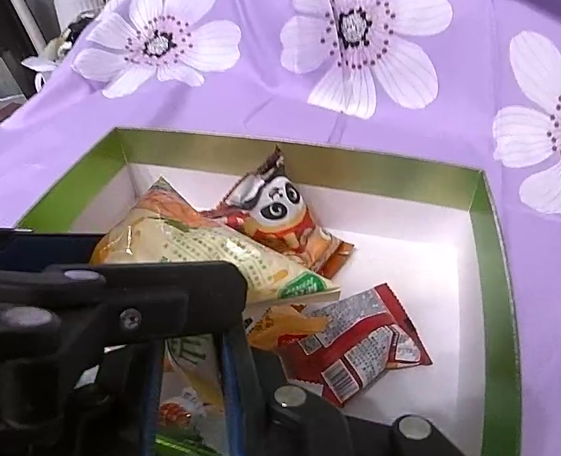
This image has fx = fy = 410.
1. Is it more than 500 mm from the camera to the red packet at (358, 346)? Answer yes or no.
No
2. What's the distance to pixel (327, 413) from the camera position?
7 cm
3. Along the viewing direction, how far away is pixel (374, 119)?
45 cm
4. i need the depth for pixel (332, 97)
49 cm
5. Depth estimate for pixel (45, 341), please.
4 cm
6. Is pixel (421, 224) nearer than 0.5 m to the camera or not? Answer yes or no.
Yes
